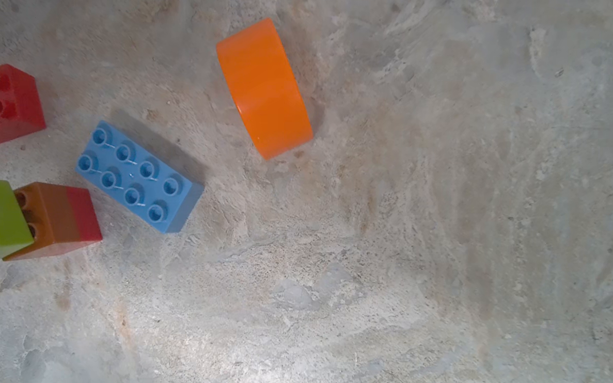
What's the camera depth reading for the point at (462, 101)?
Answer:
approximately 204 millimetres
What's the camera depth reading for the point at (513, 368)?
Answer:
approximately 191 millimetres
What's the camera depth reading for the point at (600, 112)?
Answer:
approximately 198 millimetres
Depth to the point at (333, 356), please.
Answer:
approximately 199 millimetres
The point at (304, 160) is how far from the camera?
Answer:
approximately 209 millimetres
